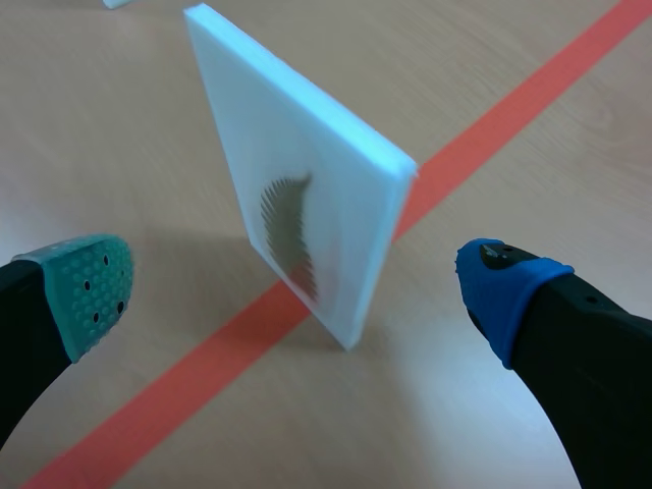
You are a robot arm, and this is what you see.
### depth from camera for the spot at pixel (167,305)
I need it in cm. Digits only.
17.1

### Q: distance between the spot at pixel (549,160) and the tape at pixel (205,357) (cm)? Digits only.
19.7

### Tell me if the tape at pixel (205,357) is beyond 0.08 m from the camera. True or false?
true

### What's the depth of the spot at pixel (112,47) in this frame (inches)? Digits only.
9.6

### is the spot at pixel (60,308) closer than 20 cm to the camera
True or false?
true

